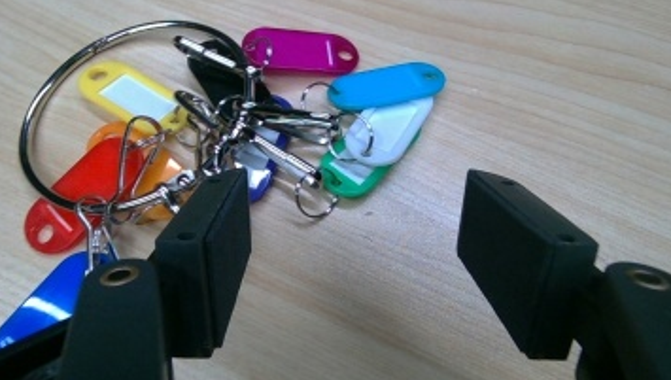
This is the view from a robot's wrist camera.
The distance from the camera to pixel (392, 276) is 14.1 centimeters.
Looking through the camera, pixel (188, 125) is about 15.3 centimeters away.
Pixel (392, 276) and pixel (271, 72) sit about 9.3 centimeters from each other.
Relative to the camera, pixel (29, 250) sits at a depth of 13.4 centimeters.
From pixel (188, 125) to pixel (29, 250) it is 6.8 centimeters.
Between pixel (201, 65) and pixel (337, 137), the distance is 6.2 centimeters.
